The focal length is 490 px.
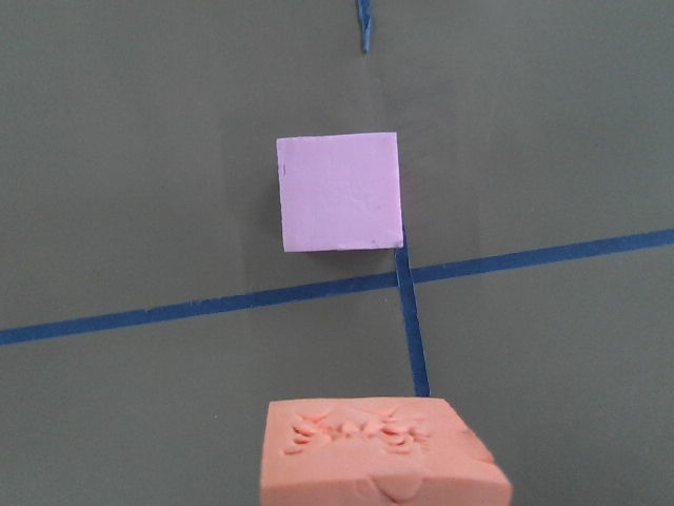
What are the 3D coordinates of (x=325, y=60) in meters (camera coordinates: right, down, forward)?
(-0.007, -0.115, 0.290)

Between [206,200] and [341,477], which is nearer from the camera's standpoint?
[341,477]

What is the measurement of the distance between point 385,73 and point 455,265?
12.3cm

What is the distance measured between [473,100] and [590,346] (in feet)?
0.55

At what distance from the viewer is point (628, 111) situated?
29.4 cm

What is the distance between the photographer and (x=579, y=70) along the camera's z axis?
0.959 ft

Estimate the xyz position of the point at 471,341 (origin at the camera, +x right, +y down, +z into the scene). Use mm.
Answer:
(83, 53, 302)

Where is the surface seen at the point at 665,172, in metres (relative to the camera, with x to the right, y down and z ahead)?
(0.200, -0.050, 0.297)

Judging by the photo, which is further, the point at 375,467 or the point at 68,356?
the point at 68,356

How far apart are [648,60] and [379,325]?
0.23m

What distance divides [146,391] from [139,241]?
0.09 metres

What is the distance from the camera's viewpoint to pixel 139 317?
29.9 cm

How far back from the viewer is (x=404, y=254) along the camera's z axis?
0.30 meters

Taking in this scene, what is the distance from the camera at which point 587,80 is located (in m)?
0.29

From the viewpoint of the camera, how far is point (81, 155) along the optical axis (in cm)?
29.3

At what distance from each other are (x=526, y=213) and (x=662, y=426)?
162mm

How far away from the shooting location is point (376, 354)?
11.86 inches

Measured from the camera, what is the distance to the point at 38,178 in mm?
295

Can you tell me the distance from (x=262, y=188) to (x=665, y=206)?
0.25 m

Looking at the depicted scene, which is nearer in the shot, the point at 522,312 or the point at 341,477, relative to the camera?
the point at 341,477

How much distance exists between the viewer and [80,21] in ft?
0.95
